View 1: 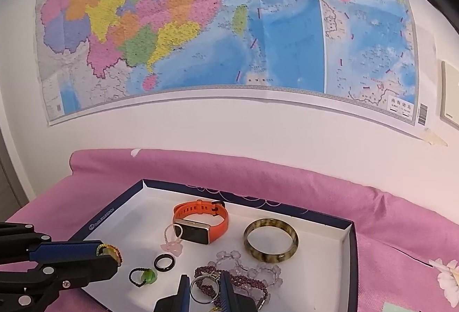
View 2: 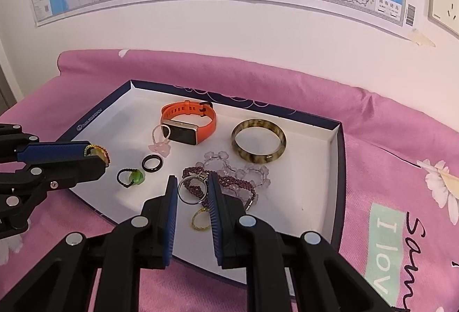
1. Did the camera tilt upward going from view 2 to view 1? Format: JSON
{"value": "yes"}
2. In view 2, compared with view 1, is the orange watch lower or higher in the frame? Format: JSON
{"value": "higher"}
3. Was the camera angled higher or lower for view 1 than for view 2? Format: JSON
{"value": "higher"}
